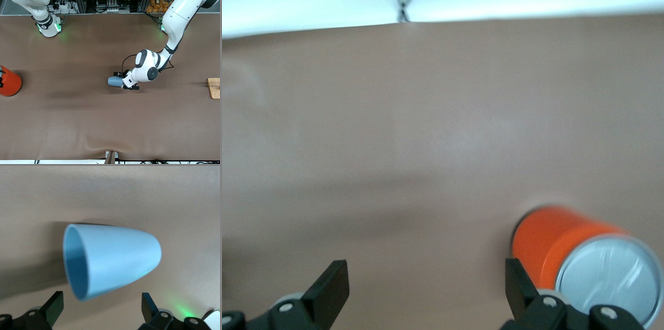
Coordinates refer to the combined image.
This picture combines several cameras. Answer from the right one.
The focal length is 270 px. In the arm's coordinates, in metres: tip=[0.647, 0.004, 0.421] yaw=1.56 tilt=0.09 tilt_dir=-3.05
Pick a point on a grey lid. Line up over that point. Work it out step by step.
Grey lid: pixel (610, 276)
Spot straight below the gripper: (439, 187)
Offset right in the image ~ 0.256 m
Offset up in the image ~ -0.116 m
Image right, in the arm's axes = (cos(yaw), sin(yaw)) = (cos(1.56), sin(1.56)) = (0.011, 1.000)
Image up, in the arm's axes = (-sin(yaw), cos(yaw)) = (-1.000, 0.011)
Move = offset right * image right + offset up * image up = 0.256 * (0.011, 1.000) + (-0.116) * (-1.000, 0.011) = (0.119, 0.255) m
Target = tip + move = (0.647, 0.004) + (0.119, 0.255) = (0.766, 0.259) m
Length of the move = sqrt(0.119**2 + 0.255**2) = 0.281 m
Already lined up (within 0.02 m)? 0.281 >= 0.02, so no
